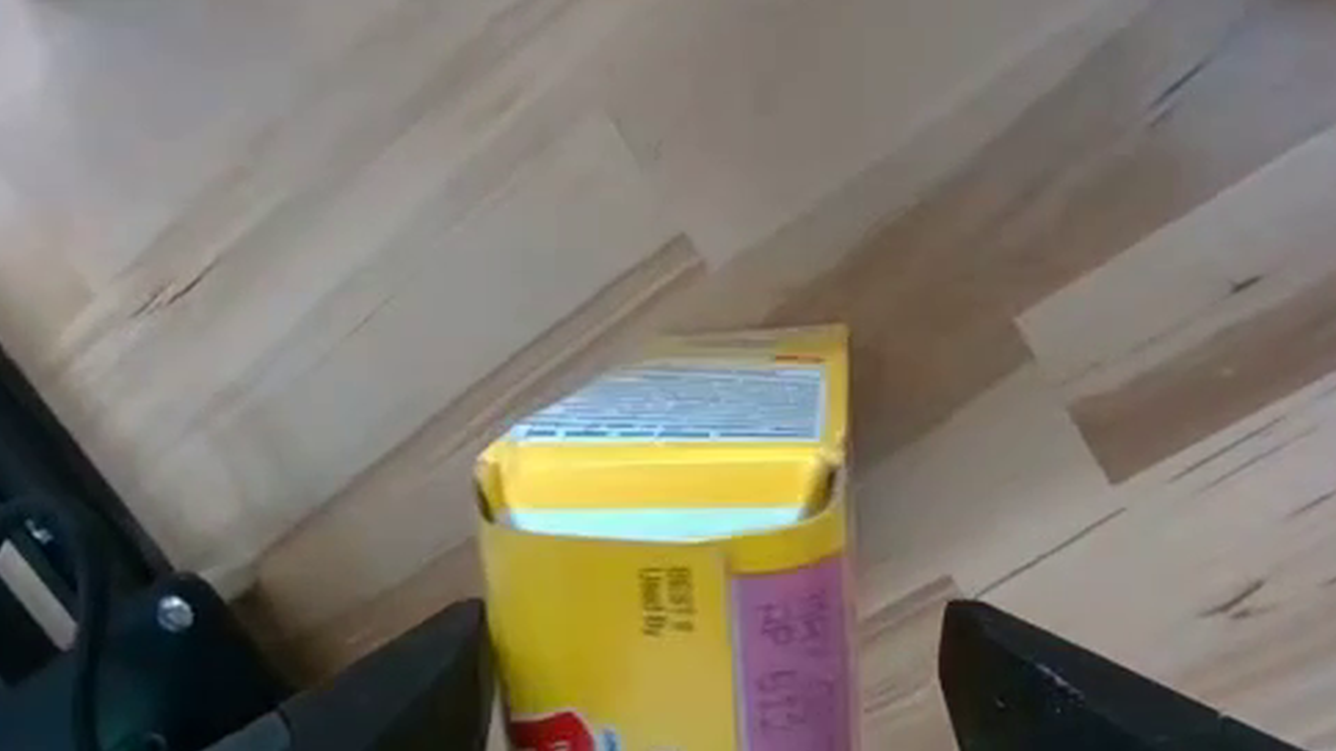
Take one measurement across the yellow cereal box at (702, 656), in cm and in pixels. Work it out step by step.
Real size ≈ 3.7 cm
Opposite edges: (500, 662), (848, 652)
Apparent size = √((848 - 500)² + (662 - 652)²) = 348 px
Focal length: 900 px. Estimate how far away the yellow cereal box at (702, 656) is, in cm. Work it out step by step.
Distance = focal length · real size / apparent size = 900 · 3.7 / 348 = 9.6 cm
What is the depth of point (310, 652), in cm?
25.5
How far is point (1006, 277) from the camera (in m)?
0.19
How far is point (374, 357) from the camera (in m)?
0.22
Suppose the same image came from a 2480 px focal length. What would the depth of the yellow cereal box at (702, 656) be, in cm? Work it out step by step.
Distance = focal length · real size / apparent size = 2480 · 3.7 / 348 = 26.4 cm
